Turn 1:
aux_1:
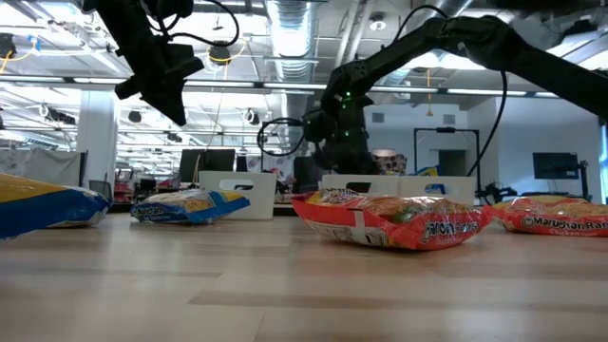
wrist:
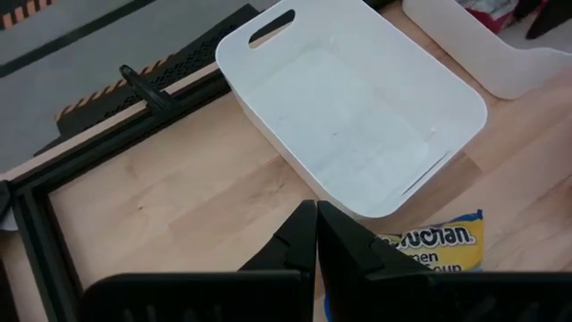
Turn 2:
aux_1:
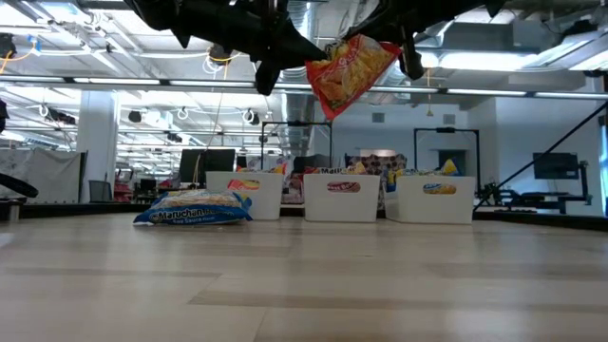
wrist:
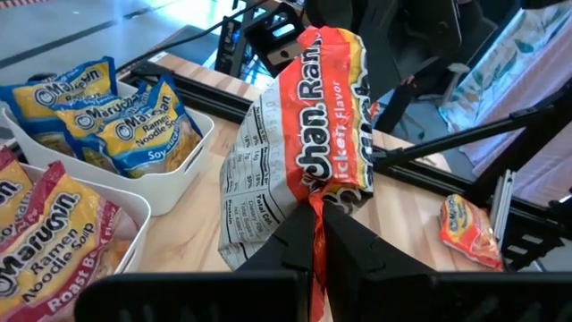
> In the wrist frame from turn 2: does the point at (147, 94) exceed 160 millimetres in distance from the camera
Yes.
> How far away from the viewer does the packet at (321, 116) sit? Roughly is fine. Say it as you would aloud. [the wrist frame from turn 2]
One hundred nine millimetres.
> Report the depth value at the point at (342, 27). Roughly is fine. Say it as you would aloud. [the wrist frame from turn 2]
One hundred seventy-four millimetres.
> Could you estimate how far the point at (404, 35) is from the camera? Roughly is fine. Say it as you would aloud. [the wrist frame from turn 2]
One hundred fifty-five millimetres.
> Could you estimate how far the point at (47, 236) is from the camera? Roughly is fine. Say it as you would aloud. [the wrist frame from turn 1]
Two hundred sixty-five millimetres.
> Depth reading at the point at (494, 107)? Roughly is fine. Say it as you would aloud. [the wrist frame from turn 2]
Three thousand two hundred sixteen millimetres.
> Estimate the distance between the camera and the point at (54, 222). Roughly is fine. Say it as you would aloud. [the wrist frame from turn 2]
Two hundred seventeen millimetres.
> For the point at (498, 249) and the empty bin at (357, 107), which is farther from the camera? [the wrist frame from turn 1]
The empty bin at (357, 107).
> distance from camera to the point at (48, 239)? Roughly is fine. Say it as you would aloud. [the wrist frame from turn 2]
Two hundred thirteen millimetres.
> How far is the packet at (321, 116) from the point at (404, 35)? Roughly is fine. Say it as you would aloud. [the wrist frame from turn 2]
Eighty-six millimetres.
